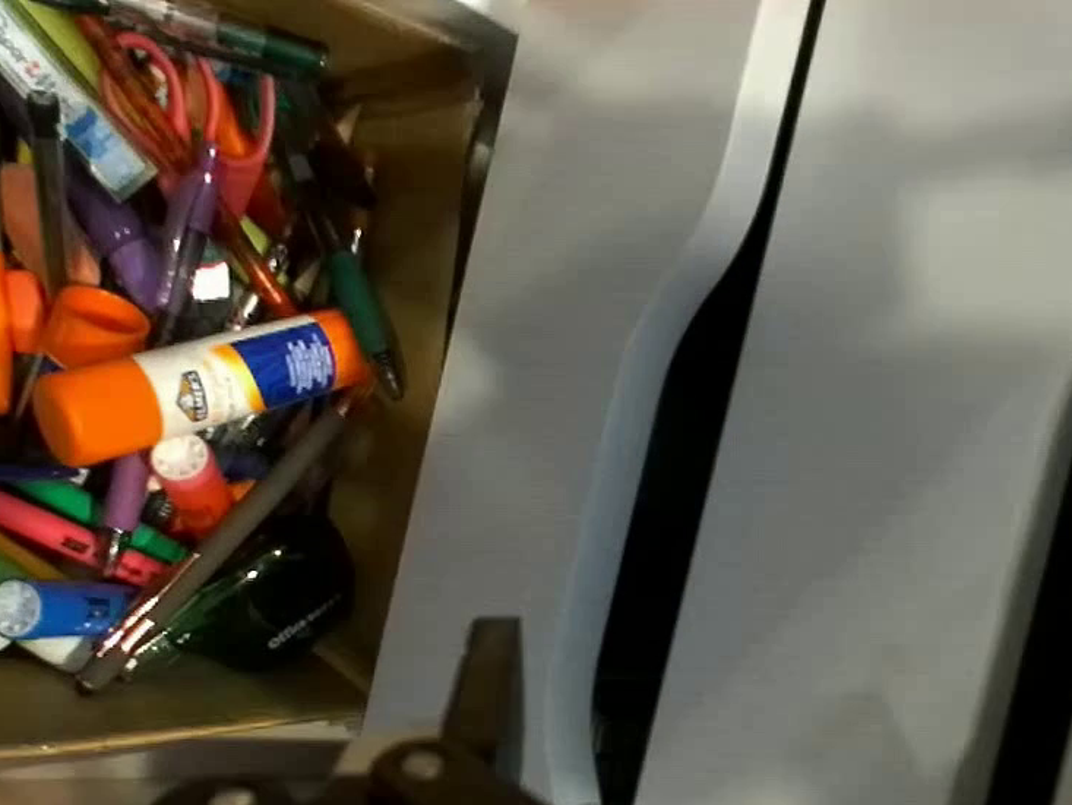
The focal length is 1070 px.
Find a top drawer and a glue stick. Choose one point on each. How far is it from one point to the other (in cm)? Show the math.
Top drawer: pixel (879, 366), depth ≈ 23.9 cm
Glue stick: pixel (206, 385), depth ≈ 32.4 cm
Offset in the image plane ≈ 18.2 cm
Depth offset = 32.4 - 23.9 = 8.5 cm
Straight-line distance = sqrt(offset in the image plane^2 + depth offset^2) = sqrt(18.2^2 + 8.5^2) = 20.1 cm
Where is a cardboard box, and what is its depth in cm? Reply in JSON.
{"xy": [29, 731], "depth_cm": 31.6}
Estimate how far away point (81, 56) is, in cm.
32.9
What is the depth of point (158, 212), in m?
0.354
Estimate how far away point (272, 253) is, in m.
0.375
